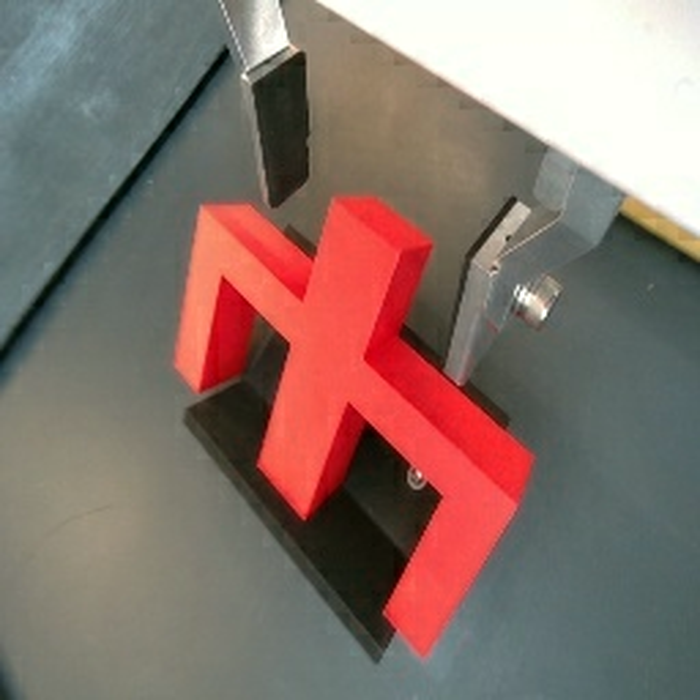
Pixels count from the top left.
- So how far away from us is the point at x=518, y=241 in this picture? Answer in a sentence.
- That's 95 mm.
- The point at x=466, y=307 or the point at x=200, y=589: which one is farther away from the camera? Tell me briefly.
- the point at x=200, y=589
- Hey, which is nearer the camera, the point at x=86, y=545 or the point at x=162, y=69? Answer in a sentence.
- The point at x=86, y=545 is closer to the camera.
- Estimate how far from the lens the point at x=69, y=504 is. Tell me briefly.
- 245 mm.
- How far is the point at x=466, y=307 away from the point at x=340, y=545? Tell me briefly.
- 110 mm
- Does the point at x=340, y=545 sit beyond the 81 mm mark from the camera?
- yes
